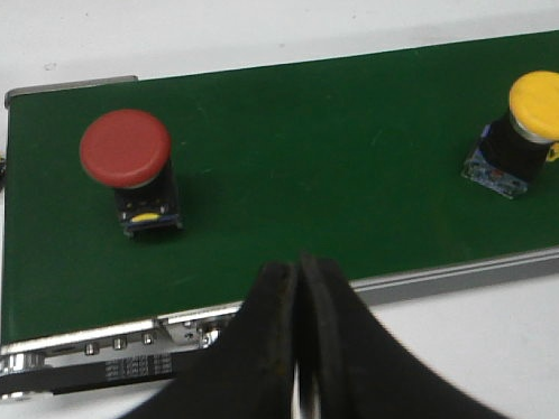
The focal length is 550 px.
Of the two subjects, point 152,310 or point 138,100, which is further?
point 138,100

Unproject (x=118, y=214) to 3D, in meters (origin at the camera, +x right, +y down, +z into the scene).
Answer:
(-0.089, 0.003, 0.308)

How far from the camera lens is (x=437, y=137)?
1.083 feet

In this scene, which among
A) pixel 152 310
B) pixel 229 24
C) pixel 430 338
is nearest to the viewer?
pixel 152 310

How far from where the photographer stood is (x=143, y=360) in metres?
0.291

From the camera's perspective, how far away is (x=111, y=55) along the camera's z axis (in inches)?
16.87

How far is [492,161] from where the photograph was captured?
0.974 feet

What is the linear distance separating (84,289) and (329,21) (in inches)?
11.35

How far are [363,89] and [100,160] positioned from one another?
0.561 feet

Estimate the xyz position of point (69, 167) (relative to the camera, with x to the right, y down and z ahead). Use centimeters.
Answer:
(-12.0, -2.4, 31.7)

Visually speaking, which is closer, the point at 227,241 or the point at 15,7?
the point at 227,241

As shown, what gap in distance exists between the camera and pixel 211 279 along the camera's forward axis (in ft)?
0.969

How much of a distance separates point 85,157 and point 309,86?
0.150 meters

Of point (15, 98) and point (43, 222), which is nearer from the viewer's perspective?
point (43, 222)

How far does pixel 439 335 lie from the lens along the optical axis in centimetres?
35.5

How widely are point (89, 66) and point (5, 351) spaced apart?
0.231 metres

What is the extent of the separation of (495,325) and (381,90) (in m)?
0.168

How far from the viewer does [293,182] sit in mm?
318

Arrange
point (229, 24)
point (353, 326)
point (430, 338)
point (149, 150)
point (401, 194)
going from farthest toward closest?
point (229, 24), point (430, 338), point (401, 194), point (149, 150), point (353, 326)

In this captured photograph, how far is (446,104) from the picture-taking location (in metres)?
0.339

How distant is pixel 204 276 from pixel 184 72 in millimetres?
195

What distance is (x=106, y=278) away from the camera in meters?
0.294

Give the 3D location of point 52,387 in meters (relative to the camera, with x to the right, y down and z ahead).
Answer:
(-0.109, 0.085, 0.276)
